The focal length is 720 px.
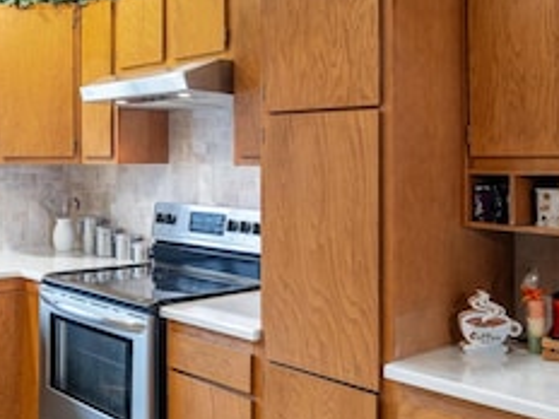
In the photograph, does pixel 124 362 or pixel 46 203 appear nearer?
pixel 124 362

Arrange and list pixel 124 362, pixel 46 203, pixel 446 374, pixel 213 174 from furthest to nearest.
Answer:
pixel 46 203
pixel 213 174
pixel 124 362
pixel 446 374

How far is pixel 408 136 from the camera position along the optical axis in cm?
193

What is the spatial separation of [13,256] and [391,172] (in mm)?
2483

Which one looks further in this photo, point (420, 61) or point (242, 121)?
point (242, 121)

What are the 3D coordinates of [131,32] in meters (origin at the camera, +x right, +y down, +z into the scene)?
(-0.67, -0.79, 3.14)

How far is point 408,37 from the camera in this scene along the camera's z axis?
6.28 ft

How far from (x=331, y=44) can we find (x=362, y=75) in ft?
0.48

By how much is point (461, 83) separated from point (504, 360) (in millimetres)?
754

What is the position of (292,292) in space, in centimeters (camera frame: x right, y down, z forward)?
(3, 24, 212)

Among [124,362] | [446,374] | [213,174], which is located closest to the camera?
[446,374]

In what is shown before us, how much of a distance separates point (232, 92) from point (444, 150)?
0.99m

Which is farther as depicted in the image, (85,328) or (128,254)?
(128,254)

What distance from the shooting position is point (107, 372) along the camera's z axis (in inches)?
106

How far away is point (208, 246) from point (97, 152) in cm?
73

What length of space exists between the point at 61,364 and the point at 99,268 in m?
0.49

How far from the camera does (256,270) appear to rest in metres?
2.99

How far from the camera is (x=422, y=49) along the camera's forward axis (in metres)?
1.95

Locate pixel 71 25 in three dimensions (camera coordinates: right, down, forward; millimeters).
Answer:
(-1046, -922, 3468)

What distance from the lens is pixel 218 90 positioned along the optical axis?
2678 millimetres

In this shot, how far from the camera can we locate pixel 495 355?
195 cm

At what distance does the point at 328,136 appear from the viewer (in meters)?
2.02

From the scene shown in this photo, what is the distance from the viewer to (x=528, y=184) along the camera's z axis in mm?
2056
